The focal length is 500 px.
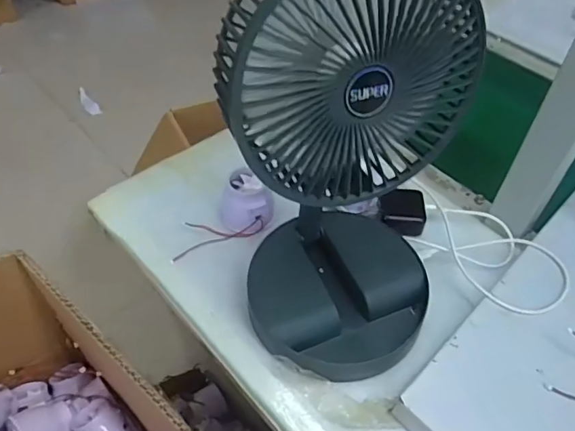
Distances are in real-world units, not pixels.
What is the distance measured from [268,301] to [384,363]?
0.110 metres

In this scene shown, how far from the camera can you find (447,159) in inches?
31.96

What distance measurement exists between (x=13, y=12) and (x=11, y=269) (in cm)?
199.5

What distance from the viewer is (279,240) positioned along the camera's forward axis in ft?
1.549

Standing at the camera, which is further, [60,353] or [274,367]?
[60,353]

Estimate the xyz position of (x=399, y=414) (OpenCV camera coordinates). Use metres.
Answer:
(0.088, 0.156, 0.390)

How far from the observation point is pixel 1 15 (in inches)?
79.41

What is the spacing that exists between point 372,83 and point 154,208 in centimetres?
31.7

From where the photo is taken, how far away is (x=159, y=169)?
22.63 inches

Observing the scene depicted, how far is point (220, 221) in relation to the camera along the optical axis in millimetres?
510

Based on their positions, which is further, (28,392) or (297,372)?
(28,392)

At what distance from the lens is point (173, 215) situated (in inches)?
20.53

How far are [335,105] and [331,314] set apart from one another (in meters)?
0.202

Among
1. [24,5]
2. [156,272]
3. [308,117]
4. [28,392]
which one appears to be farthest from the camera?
[24,5]

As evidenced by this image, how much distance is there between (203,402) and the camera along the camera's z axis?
80.4 cm

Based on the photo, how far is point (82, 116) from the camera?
1.716 metres

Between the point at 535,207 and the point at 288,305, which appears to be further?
the point at 535,207

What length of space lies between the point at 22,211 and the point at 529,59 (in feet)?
4.216

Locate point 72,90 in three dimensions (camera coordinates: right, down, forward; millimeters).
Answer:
(-779, -457, 1829)

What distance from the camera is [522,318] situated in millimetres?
425

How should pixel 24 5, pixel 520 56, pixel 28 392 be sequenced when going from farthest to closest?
pixel 24 5, pixel 520 56, pixel 28 392

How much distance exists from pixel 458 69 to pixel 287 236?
226 millimetres

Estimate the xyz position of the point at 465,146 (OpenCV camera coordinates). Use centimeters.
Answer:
(28.6, -11.1, 78.0)
